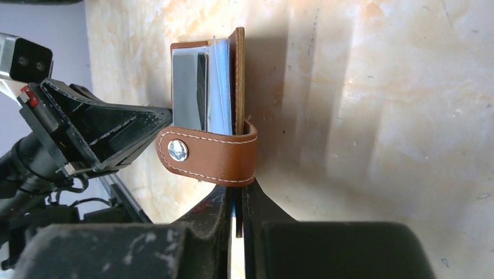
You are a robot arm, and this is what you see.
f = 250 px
Q1. On the screen, to get to the card holder at (206, 151), which vertical direction does the grey credit card at (189, 64) need to take?
a: up b: down
A1. b

Q2. which way should the gripper go, right or left, to line up with the card holder at (206, 151)?
a: right b: left
A2. b

Q3. Determine whether the gripper lies to the right or left of the grey credit card at (189, 64) in image coordinates.
a: left b: right
A3. b

